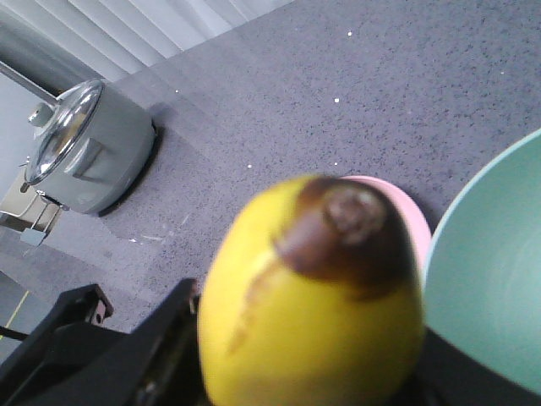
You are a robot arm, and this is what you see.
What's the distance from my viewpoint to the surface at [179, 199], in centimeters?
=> 64.8
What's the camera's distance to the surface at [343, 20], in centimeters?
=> 58.9
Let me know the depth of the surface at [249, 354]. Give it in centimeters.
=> 6.4
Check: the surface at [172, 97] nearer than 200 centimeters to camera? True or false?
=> True
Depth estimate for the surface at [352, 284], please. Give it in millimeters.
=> 61
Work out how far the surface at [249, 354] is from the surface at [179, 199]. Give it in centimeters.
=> 60.1
